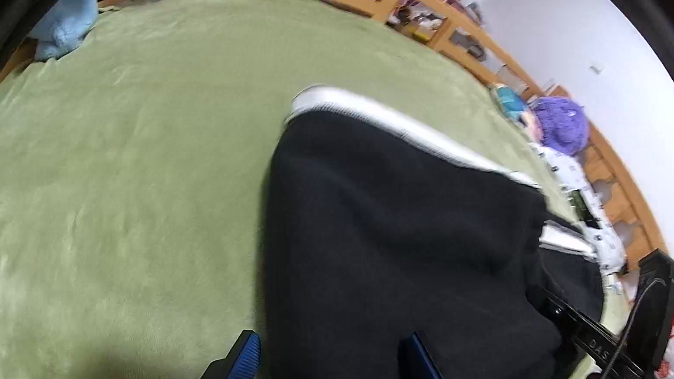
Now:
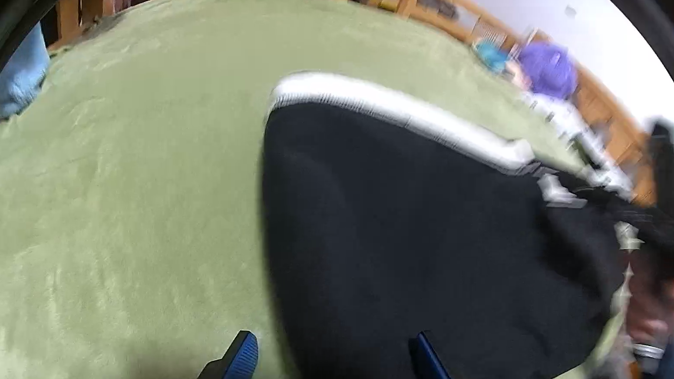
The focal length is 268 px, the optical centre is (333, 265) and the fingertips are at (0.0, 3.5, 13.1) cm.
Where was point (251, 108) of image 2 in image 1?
[284, 107]
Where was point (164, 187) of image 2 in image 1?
[199, 160]
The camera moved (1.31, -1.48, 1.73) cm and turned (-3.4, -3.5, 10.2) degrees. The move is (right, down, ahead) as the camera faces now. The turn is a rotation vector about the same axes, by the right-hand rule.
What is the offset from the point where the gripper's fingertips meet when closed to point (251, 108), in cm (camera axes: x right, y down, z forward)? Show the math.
Same point in image 1: (284, 107)
Lens distortion: too large to triangulate
Depth by eye: about 19.0 cm
Right of the camera: about -6.9 cm
Down from the camera: about -13.2 cm
From the fingertips = (right, down, depth) - fingertips = (-6.9, -13.2, 19.0) - (0.0, 3.5, 13.1) = (-6.9, -16.7, 5.9) cm
Is that point where the fingertips would close? no
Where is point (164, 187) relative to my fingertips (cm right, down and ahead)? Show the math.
Same point in image 1: (199, 160)
Lens distortion: too large to triangulate
Depth by eye: about 13.8 cm
Right of the camera: about -10.5 cm
Down from the camera: about -4.8 cm
From the fingertips = (right, down, depth) - fingertips = (-10.5, -4.8, 13.8) - (0.0, 3.5, 13.1) = (-10.5, -8.3, 0.7) cm
Is that point where the fingertips would close? no
